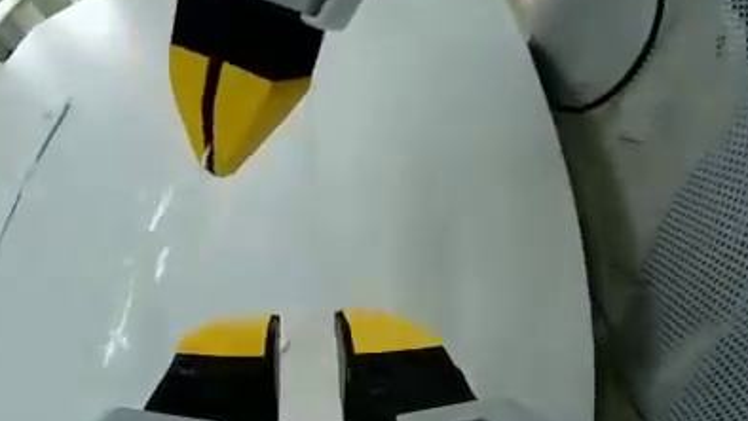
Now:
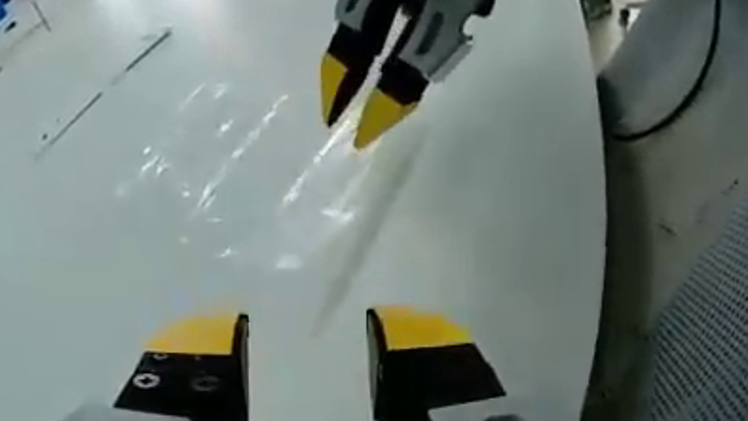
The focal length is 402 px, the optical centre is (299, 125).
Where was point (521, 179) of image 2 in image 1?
[470, 185]
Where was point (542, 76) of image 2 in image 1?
[464, 53]
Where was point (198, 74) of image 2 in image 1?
[106, 144]
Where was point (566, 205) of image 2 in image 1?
[527, 202]
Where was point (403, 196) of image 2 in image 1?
[346, 240]
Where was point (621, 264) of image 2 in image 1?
[602, 246]
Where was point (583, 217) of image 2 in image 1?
[549, 210]
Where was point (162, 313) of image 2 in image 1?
hidden
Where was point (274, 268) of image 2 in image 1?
hidden
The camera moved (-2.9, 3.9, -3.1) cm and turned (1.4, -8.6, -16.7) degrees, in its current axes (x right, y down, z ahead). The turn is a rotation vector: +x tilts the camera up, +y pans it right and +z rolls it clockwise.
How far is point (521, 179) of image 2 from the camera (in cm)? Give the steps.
Same point in image 1: (470, 185)
Lens distortion: too large to triangulate
Depth by eye ≈ 24.2 cm
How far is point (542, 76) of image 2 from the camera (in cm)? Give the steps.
Same point in image 1: (464, 53)
Lens distortion: too large to triangulate
Depth by eye ≈ 30.9 cm
